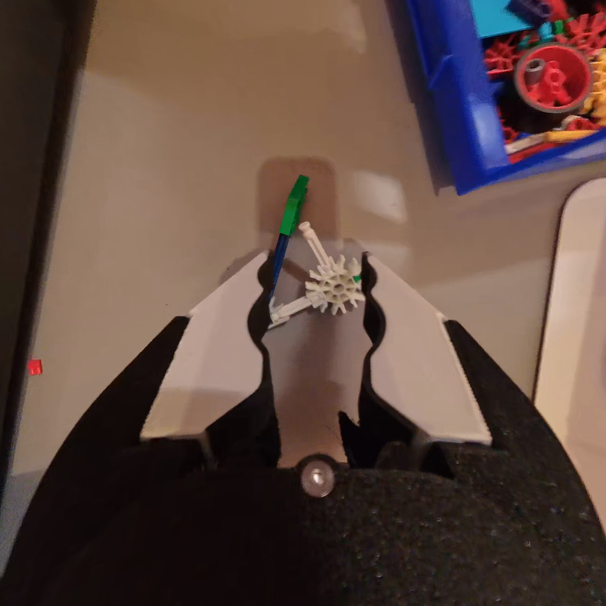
Let me know the depth of point column 528, row 269. Tell me briefly. Answer: Its depth is about 184 millimetres.
I need to know if point column 228, row 144 is closer than 120 millimetres to the camera. Answer: no
Distance of point column 525, row 112 relative to point column 528, row 269? Tell me briefly. Answer: Approximately 93 millimetres.
Find the depth of point column 182, row 70. Tell me briefly. Answer: I'd estimate 181 millimetres.
